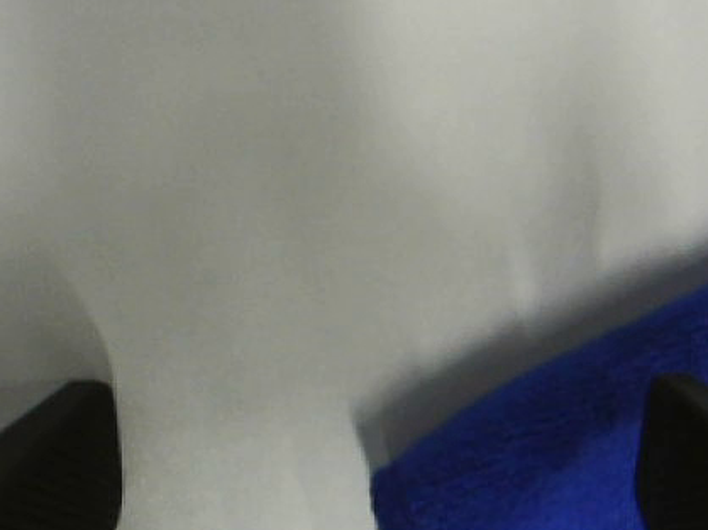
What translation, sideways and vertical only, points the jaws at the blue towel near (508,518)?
right 1 inch, down 1 inch
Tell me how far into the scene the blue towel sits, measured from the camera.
about 6 inches
